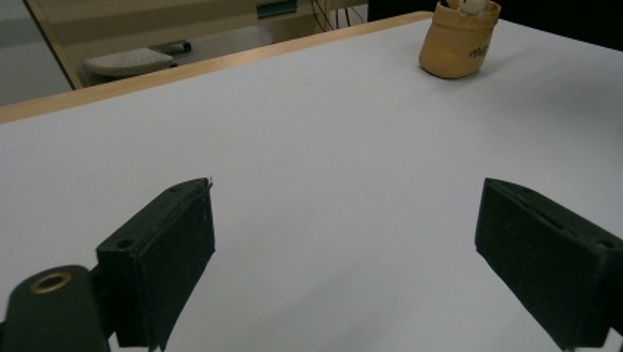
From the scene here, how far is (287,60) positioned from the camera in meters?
0.445

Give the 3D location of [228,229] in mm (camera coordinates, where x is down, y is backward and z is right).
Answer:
(38, -223, -58)

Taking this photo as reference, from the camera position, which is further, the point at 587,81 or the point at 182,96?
the point at 587,81

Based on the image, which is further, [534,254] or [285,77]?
[285,77]

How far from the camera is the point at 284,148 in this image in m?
0.293

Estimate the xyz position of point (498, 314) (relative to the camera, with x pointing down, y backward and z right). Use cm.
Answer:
(7.8, -17.8, 10.5)

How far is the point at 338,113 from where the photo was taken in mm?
339

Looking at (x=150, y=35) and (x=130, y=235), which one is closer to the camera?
(x=130, y=235)

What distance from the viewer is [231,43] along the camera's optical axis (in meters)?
2.144

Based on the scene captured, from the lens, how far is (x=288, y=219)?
0.756ft

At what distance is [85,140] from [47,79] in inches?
45.21

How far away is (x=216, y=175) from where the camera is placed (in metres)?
0.266

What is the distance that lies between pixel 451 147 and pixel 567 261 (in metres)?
0.244

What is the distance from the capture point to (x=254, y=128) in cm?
31.8

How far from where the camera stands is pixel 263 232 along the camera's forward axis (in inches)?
8.72

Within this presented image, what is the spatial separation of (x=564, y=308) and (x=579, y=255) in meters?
0.013

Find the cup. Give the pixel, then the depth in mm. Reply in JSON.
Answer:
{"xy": [457, 44], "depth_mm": 373}

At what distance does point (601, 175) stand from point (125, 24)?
4.793 feet
